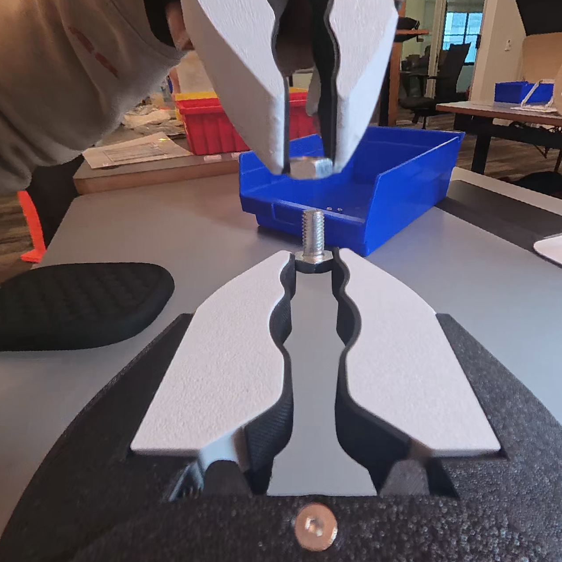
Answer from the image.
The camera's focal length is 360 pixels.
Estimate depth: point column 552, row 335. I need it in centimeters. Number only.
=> 27.6
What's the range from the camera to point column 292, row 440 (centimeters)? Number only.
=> 22.5
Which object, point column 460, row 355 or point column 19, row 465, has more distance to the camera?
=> point column 19, row 465
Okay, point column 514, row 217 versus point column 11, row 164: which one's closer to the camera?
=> point column 11, row 164
